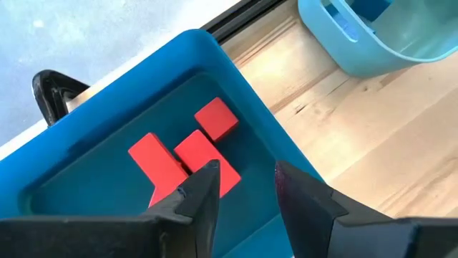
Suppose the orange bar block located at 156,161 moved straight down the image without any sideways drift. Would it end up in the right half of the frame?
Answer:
no
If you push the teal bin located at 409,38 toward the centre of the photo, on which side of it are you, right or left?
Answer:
right
